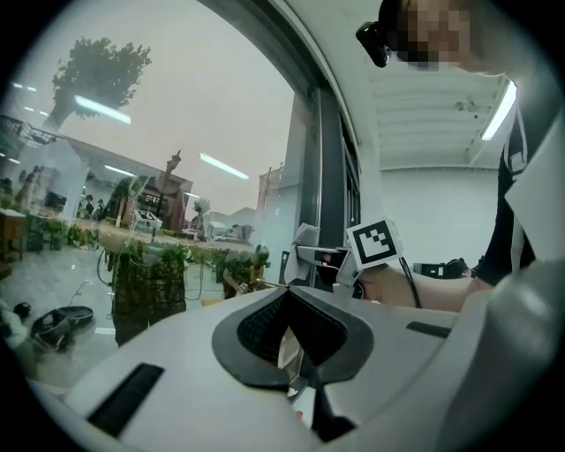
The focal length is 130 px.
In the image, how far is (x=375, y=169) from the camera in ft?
4.355

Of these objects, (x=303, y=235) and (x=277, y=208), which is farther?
(x=277, y=208)

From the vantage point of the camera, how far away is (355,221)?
4.198ft

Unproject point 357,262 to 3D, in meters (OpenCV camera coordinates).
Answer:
(0.110, 0.059, 0.182)

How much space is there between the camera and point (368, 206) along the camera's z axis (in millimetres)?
1318

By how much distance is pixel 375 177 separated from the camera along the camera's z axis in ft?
4.322

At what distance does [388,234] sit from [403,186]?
8.725 ft

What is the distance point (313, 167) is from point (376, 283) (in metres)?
0.660

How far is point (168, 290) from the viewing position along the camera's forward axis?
266mm

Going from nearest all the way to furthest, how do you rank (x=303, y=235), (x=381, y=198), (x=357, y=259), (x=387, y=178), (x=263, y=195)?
(x=357, y=259)
(x=303, y=235)
(x=263, y=195)
(x=381, y=198)
(x=387, y=178)

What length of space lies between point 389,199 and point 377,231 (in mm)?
2504

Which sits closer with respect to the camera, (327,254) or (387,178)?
(327,254)

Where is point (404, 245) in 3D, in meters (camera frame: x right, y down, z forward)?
(1.990, 0.368, 1.748)

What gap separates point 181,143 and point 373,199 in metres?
1.635

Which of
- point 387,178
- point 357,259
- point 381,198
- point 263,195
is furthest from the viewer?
point 387,178

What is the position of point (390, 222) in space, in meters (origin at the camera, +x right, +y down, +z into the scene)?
(0.164, -0.001, 0.174)

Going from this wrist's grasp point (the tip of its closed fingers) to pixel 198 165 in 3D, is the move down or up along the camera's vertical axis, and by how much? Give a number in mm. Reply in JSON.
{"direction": "up", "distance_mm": 231}

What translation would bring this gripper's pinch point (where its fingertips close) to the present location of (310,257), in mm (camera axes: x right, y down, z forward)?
(43, 13, 144)

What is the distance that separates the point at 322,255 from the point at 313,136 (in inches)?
31.84

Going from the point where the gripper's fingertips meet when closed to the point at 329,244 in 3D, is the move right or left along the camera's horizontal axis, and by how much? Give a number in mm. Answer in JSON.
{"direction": "right", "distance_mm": 195}

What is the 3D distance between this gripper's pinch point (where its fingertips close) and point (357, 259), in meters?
0.126

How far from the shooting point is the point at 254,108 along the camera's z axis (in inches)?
19.74

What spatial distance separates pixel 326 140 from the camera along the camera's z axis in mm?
696

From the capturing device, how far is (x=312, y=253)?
0.825 ft

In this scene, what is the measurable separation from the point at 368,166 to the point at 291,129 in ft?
3.847

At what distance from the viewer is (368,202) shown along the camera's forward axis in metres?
1.322

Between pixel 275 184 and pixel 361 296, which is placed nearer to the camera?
pixel 361 296
